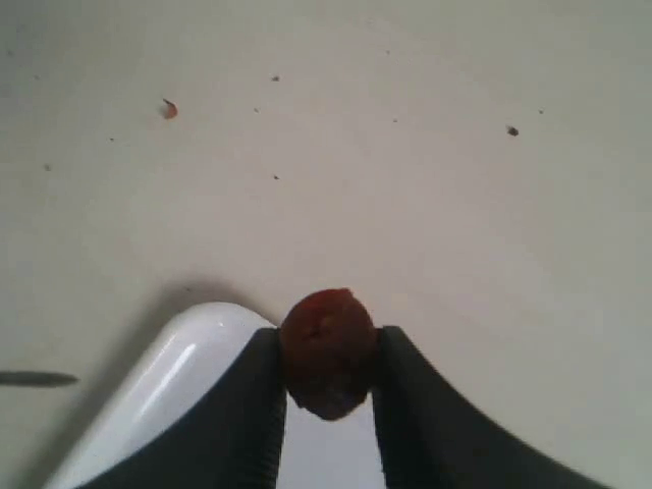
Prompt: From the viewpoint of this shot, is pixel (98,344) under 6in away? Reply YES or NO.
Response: NO

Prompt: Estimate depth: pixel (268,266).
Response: approximately 9.6in

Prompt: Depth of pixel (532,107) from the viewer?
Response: approximately 9.9in

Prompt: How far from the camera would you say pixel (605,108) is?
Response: approximately 9.9in

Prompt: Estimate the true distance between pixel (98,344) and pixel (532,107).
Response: approximately 9.5in

